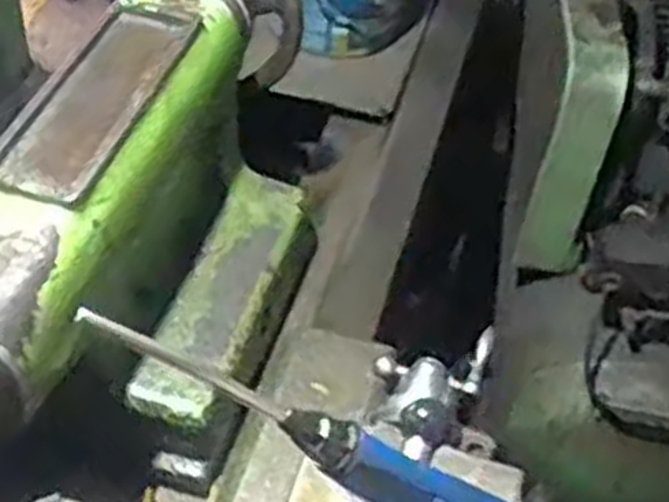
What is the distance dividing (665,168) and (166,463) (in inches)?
37.13

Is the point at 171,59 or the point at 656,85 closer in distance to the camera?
the point at 171,59

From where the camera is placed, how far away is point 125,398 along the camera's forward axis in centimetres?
81.6

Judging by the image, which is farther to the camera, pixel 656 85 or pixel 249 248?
pixel 656 85

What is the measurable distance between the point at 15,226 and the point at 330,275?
1.442ft

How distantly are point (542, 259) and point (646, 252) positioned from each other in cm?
13.6

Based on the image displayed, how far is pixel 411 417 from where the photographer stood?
1.581ft

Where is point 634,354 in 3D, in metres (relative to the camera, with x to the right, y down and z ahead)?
(0.414, 0.144, 1.496)

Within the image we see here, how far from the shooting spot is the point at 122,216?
2.350 ft

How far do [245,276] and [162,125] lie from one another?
186 millimetres

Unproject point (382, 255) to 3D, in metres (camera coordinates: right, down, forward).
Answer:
(0.049, 0.004, 1.093)

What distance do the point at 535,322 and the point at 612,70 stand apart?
0.403 meters

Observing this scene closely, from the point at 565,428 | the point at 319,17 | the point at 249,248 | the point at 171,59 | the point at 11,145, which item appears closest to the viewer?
the point at 11,145

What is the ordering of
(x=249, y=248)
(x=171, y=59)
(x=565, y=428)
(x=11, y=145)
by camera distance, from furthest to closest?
(x=565, y=428) > (x=249, y=248) > (x=171, y=59) > (x=11, y=145)

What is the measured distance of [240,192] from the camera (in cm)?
97.3

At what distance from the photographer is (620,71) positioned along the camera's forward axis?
136.2cm

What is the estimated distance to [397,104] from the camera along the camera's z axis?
1329 mm

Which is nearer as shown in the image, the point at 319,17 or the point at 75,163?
the point at 75,163

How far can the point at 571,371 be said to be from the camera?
142.9 centimetres

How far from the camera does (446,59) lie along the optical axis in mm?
1505

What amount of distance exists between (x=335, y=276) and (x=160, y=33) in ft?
1.082

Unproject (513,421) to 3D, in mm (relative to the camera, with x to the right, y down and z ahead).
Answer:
(237, 229, 1423)

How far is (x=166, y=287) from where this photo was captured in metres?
0.872
